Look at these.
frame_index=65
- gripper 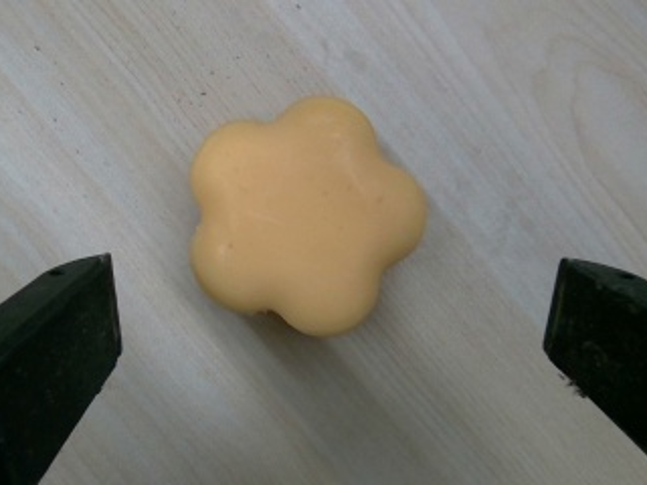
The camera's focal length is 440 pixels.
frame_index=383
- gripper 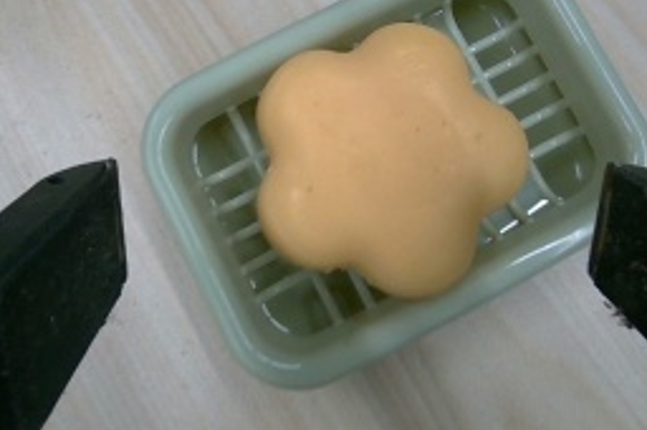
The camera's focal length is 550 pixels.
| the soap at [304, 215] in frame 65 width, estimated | 57 mm |
